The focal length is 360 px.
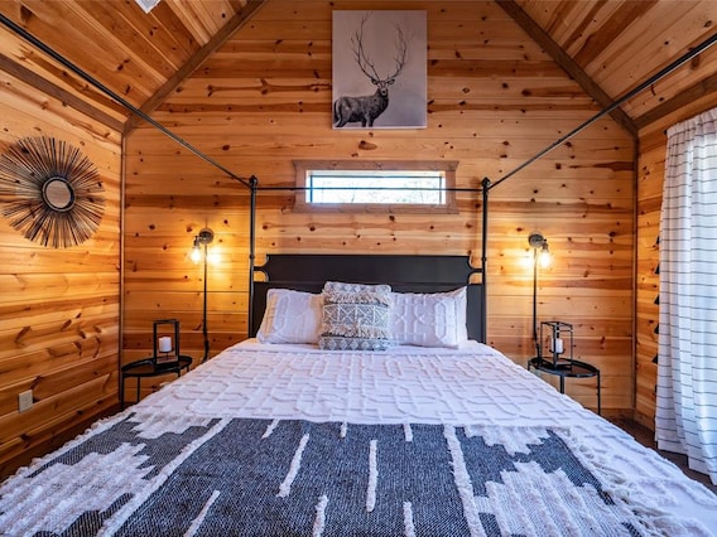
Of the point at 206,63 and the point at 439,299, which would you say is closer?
the point at 439,299

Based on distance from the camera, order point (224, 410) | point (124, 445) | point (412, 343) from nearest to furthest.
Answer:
1. point (124, 445)
2. point (224, 410)
3. point (412, 343)

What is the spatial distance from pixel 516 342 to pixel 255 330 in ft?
6.85

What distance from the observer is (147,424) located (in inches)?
47.0

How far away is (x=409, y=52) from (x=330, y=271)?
1.89 m

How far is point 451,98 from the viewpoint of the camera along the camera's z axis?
9.53 ft

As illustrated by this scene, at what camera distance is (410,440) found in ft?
3.49

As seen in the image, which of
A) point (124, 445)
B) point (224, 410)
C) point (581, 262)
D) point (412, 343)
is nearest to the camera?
point (124, 445)

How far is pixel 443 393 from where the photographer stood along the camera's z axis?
4.78 feet

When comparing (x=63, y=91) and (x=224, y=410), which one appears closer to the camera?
(x=224, y=410)

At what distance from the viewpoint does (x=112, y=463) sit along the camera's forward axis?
942 millimetres

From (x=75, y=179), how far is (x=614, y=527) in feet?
10.8

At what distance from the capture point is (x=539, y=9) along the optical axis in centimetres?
265

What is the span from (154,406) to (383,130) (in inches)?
97.5

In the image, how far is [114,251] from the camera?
2.99 m

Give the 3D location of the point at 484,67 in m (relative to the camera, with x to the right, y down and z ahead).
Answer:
(1.02, -1.63, 2.88)

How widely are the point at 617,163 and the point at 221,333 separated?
11.5 ft

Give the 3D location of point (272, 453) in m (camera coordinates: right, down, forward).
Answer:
(-0.23, 0.51, 1.00)

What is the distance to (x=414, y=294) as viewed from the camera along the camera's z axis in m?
2.60

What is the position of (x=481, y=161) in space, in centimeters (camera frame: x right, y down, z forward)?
(100, -87, 288)

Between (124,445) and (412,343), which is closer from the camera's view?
(124,445)

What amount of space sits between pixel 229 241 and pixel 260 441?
2.22 meters

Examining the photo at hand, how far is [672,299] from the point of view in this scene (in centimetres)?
221
